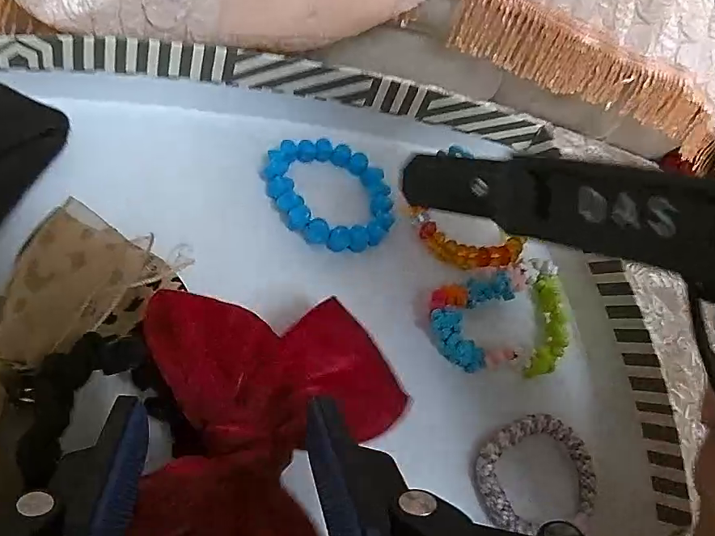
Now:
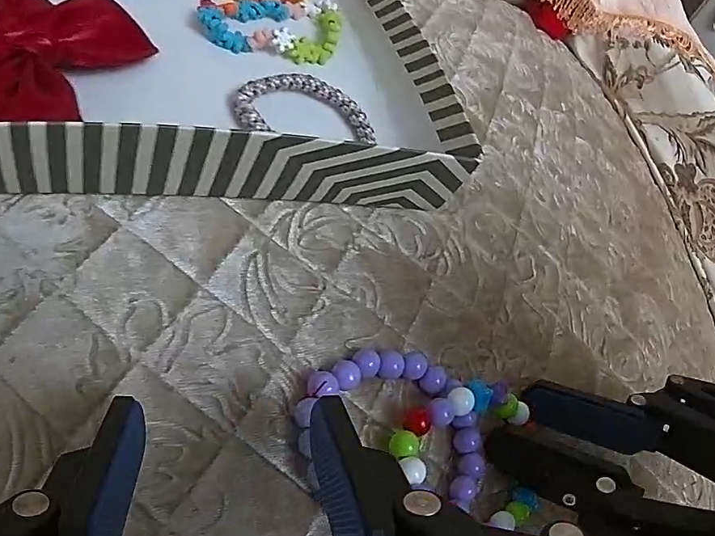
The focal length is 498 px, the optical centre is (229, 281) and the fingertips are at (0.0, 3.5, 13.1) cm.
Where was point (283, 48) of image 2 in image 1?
[521, 368]
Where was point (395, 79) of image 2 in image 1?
[616, 396]
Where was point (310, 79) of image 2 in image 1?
[548, 420]
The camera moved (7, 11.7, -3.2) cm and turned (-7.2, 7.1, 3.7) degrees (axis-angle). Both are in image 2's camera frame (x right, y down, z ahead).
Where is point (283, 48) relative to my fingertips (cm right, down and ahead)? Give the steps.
Same point in image 1: (521, 368)
Lens distortion: too large to triangulate
Estimated depth: about 22.2 cm
Right of the camera: about 2.6 cm
Down from the camera: about -11.3 cm
Offset = (right, down, depth) - fingertips = (2.6, -11.3, 22.2) - (0.0, 3.5, 13.1) = (2.6, -14.8, 9.1) cm
Between the fingers? no
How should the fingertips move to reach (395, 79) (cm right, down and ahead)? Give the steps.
Same point in image 1: (616, 396)
Lens distortion: too large to triangulate
Estimated depth: about 22.7 cm
Right of the camera: about 8.4 cm
Down from the camera: about -10.2 cm
Offset = (right, down, depth) - fingertips = (8.4, -10.2, 22.7) - (0.0, 3.5, 13.1) = (8.4, -13.7, 9.6) cm
Between the fingers? no
